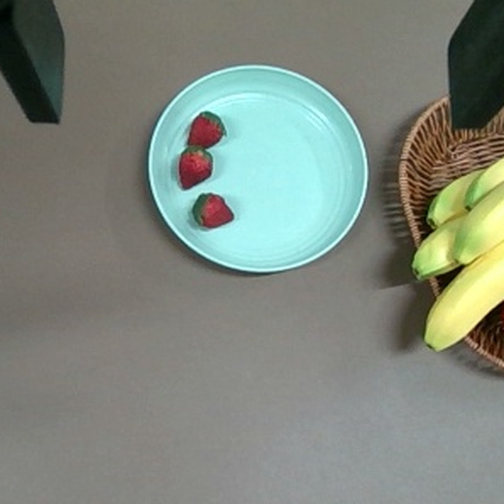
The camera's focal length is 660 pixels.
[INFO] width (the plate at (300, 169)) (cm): 20.0
